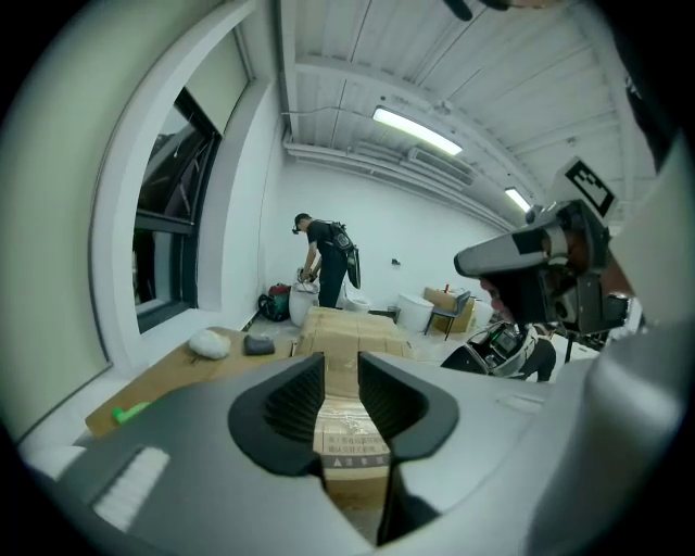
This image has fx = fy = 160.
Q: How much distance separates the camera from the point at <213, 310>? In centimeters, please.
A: 110.2 centimeters
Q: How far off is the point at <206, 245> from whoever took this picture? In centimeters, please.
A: 102.6 centimeters
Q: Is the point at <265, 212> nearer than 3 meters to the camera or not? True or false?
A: true
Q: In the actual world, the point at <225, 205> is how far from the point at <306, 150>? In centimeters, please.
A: 173.9 centimeters
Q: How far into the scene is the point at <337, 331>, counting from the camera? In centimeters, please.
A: 74.7 centimeters
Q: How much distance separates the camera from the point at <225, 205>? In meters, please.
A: 1.016 meters
